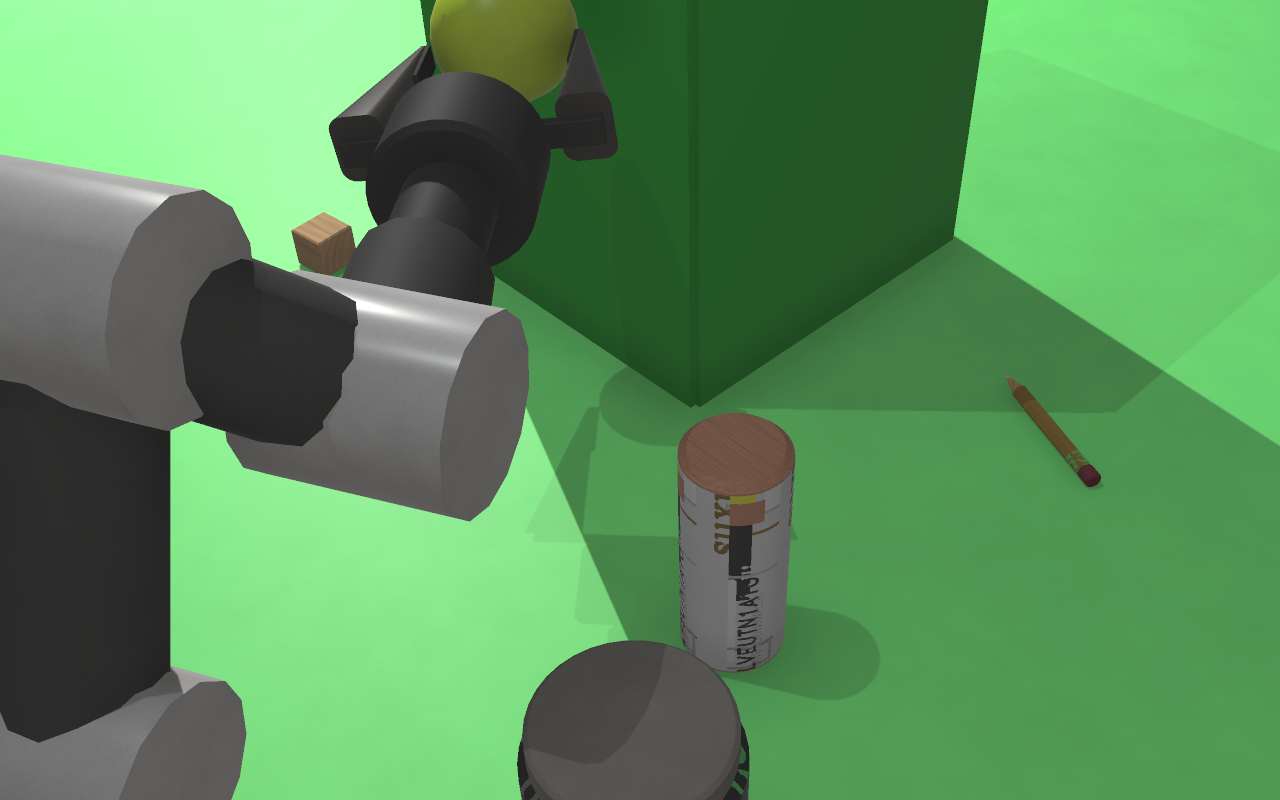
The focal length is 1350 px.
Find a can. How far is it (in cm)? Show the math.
Position in the image: (734, 539)
Opposite edges: (679, 543), (789, 543)
Size in the image = 789 - 679 = 110 px
True size ≈ 5.1 cm
Distance = focal length * true size / size in the image = 1350 * 5.1 / 110 = 62.6 cm
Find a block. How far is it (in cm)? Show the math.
Position in the image: (324, 244)
Opposite edges: (298, 260), (351, 229)
Size in the image = sqrt((351 - 298)^2 + (260 - 229)^2) = 61 px
True size ≈ 4.5 cm
Distance = focal length * true size / size in the image = 1350 * 4.5 / 61 = 99.6 cm
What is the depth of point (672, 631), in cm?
69.5
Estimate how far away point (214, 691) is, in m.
0.450
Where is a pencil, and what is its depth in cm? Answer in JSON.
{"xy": [1054, 434], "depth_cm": 78.4}
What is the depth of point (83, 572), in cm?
40.5
